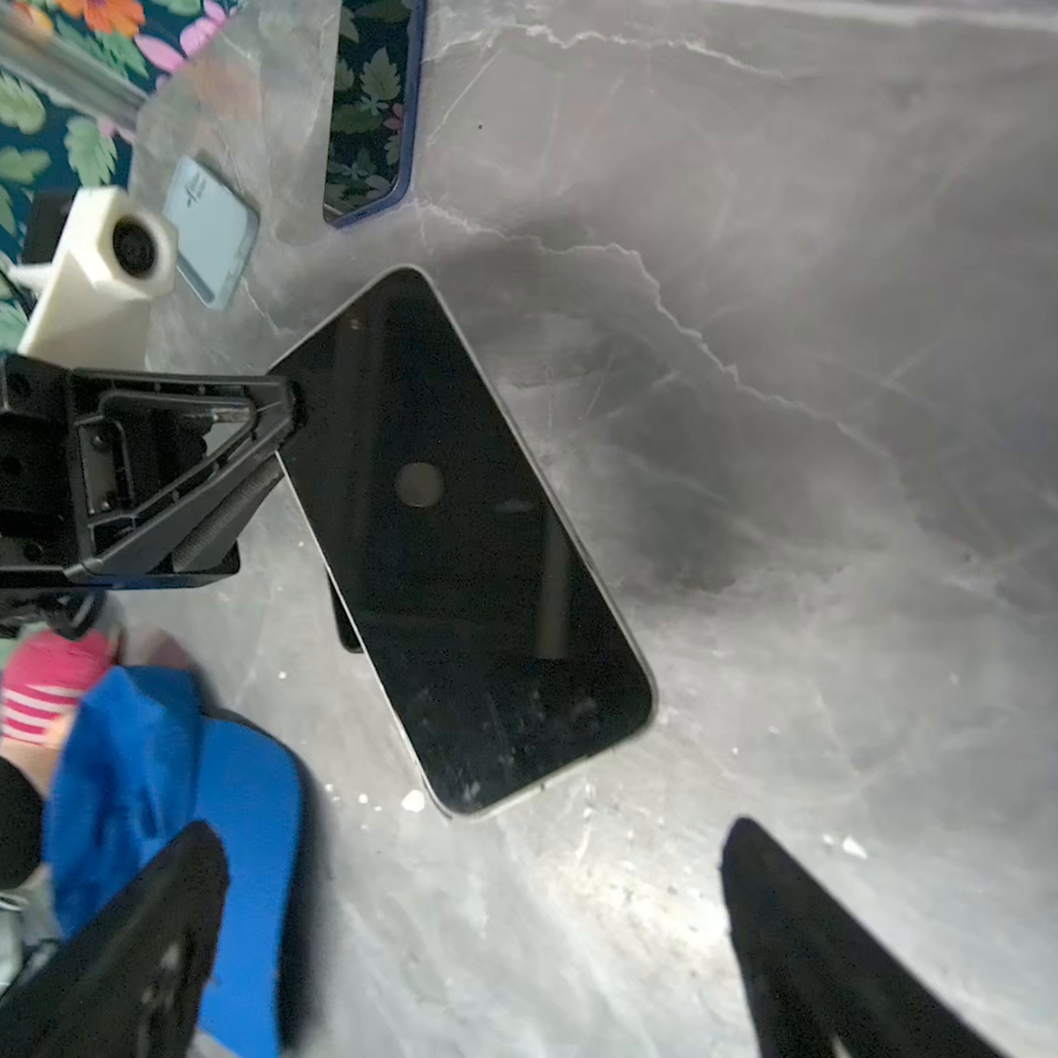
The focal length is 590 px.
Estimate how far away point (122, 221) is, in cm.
21.1
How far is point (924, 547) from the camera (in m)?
0.17
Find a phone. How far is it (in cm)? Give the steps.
Position in the image: (494, 641)
Opposite edges: (318, 331), (561, 769)
Apparent size = sqrt((561 - 318)^2 + (769 - 331)^2) = 501 px
Physical size: about 14.3 cm
Depth = focal length * physical size / apparent size = 590 * 14.3 / 501 = 16.8 cm
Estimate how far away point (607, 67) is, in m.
0.26
